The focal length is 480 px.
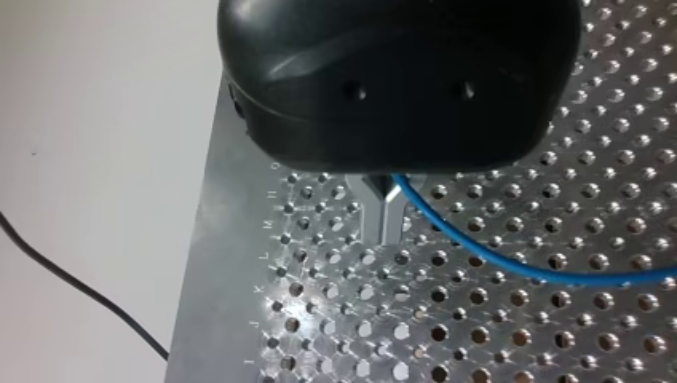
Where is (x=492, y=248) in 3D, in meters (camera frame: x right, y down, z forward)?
(0.082, 0.023, 0.268)

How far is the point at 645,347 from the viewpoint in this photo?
23.6 centimetres

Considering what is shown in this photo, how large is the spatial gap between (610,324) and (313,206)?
0.172 m

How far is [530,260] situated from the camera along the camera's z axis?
0.855ft

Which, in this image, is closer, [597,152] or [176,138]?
[597,152]

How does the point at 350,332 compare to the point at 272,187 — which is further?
the point at 272,187

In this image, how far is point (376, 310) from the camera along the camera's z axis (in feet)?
0.882

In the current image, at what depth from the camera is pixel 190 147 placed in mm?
347

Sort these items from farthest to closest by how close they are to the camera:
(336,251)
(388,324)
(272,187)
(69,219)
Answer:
(69,219) → (272,187) → (336,251) → (388,324)

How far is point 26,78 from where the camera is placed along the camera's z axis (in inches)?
15.95

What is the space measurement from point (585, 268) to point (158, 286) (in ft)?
0.831

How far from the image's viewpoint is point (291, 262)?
289 millimetres

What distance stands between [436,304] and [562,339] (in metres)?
0.064

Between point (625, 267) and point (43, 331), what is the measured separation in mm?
354

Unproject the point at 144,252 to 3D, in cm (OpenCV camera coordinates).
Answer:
(-13.3, 3.1, 32.5)

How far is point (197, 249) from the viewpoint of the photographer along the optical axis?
0.997ft

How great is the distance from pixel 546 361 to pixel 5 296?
1.143ft

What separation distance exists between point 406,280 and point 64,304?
0.752 ft

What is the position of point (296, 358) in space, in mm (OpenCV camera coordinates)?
(-26, 84, 268)

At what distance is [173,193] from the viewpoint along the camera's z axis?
13.24 inches

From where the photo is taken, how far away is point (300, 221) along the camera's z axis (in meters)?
0.298

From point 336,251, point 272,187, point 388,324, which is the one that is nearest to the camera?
point 388,324

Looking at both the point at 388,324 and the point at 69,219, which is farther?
the point at 69,219
